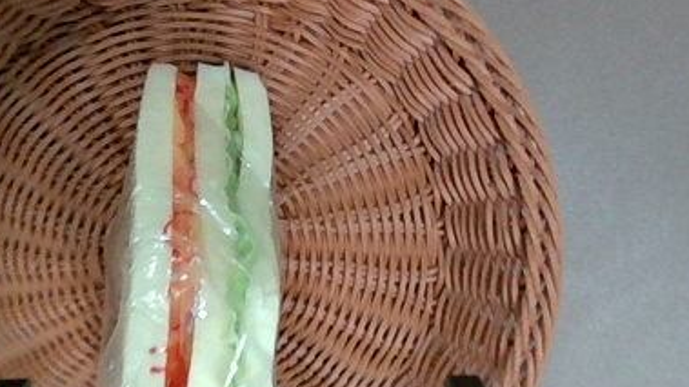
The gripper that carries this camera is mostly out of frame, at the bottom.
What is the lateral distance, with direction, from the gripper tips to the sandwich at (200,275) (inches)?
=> For the sandwich at (200,275): 1.1in to the left.
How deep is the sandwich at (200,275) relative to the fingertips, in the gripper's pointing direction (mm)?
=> The sandwich at (200,275): 64mm.
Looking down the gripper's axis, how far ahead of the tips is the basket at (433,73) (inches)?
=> About 4.9in.
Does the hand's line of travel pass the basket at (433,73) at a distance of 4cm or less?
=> No.
